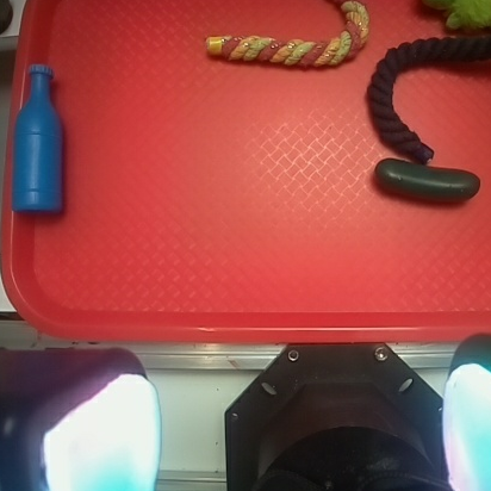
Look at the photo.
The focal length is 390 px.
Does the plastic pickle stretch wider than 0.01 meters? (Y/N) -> Y
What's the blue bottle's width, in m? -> ~0.033 meters
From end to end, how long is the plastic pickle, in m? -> ~0.074 meters
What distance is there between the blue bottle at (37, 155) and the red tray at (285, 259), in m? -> ~0.196 meters
